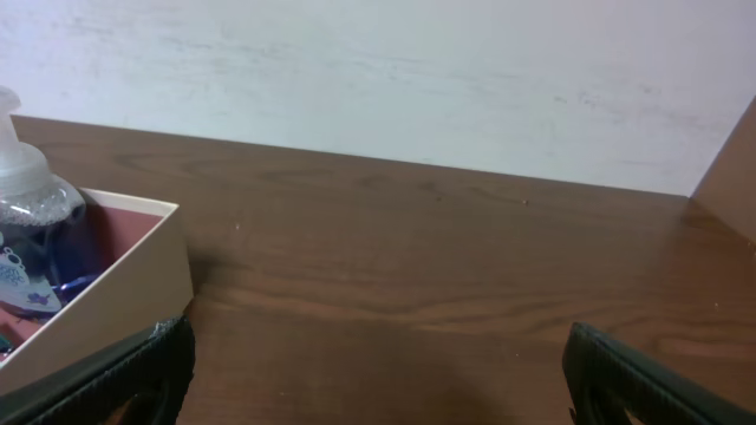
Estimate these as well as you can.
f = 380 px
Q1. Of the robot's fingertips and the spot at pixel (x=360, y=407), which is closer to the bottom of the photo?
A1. The spot at pixel (x=360, y=407)

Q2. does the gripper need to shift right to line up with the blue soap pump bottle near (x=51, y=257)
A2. No

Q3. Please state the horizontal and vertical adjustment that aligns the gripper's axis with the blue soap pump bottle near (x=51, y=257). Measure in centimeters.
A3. 20.9 cm left, 5.8 cm down

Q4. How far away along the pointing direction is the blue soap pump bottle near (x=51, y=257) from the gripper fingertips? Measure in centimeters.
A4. 13.6 cm

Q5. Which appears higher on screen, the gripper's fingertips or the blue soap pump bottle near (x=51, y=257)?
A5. The blue soap pump bottle near (x=51, y=257)

